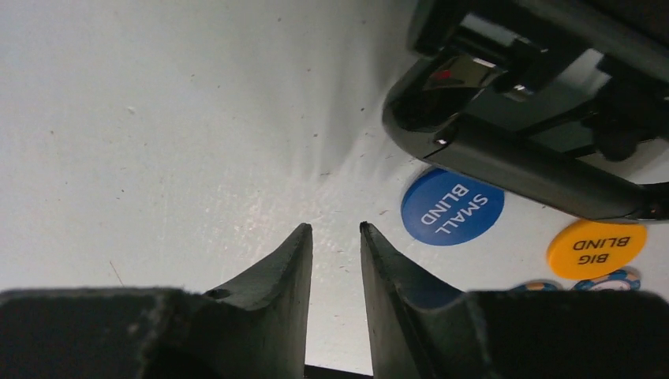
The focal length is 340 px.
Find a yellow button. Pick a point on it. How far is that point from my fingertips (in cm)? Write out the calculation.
Where the fingertips would meet: pixel (336, 230), depth ~ 14.9 cm
Yellow button: pixel (593, 248), depth ~ 18.2 cm
Forward = object depth - fingertip depth = 18.2 - 14.9 = 3.3 cm
Right of the fingertips ~ 13.9 cm
Down from the fingertips ~ 1.4 cm
Straight-line distance = sqrt(forward**2 + right**2 + down**2) = sqrt(3.3**2 + 13.9**2 + 1.4**2) = 14.4 cm
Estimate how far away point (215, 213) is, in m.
0.166
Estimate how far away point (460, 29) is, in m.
0.076
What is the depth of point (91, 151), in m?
0.144
